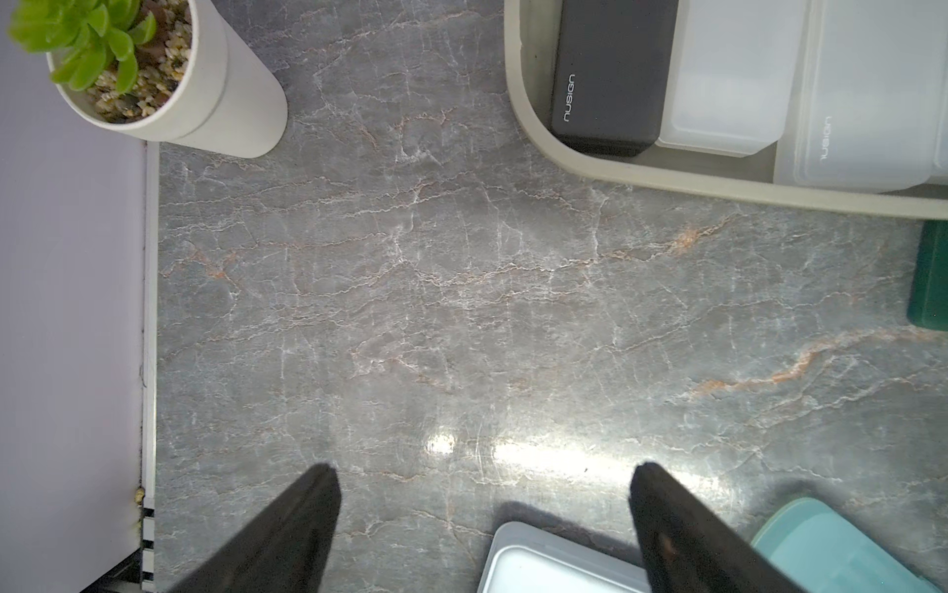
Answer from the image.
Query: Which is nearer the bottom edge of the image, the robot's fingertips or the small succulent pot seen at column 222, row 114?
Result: The robot's fingertips
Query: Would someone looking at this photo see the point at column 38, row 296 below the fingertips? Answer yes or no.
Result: No
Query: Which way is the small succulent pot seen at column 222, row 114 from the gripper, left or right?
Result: Left
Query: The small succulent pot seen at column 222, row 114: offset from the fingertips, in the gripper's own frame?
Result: Left by 157 mm, up by 87 mm, forward by 166 mm
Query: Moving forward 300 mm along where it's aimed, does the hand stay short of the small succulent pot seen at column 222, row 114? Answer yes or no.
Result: No
